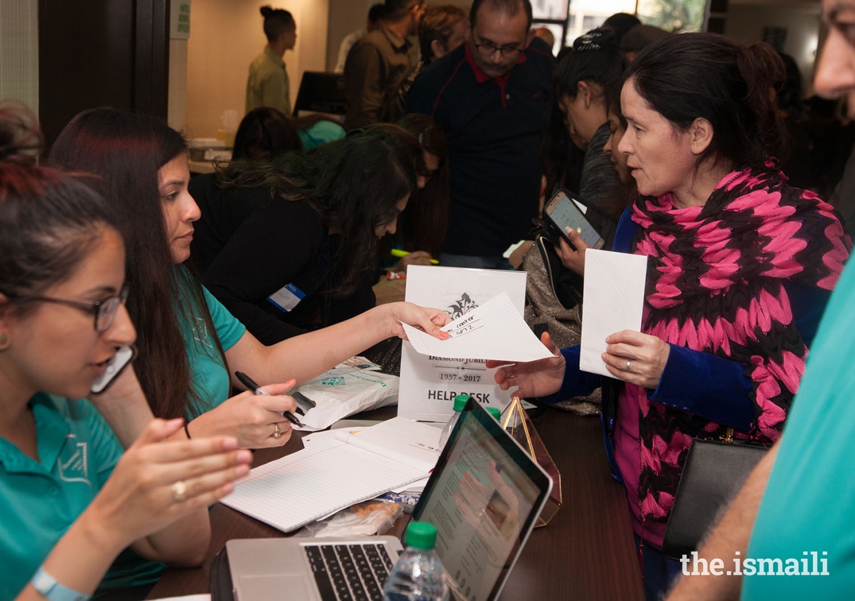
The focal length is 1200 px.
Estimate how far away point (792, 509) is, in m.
1.238
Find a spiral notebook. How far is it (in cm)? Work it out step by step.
Location: (336, 473)
Edges: (228, 505), (438, 439)
Size in pixels = √((438 - 228)² + (505 - 439)²) = 220 px
Physical size ≈ 32.7 cm
Distance = focal length × physical size / size in pixels = 1200 × 32.7 / 220 = 178.4 cm
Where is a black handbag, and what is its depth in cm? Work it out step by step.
Location: (706, 489)
Edges: (667, 555), (737, 441)
Size in pixels = √((737 - 667)² + (555 - 441)²) = 134 px
Physical size ≈ 19.3 cm
Distance = focal length × physical size / size in pixels = 1200 × 19.3 / 134 = 172.8 cm
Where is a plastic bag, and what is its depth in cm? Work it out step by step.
Location: (356, 521)
Edges: (294, 534), (403, 510)
Size in pixels = √((403 - 294)² + (534 - 510)²) = 112 px
Physical size ≈ 15.3 cm
Distance = focal length × physical size / size in pixels = 1200 × 15.3 / 112 = 163.9 cm
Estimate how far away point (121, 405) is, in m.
1.591
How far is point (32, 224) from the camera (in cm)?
140.2
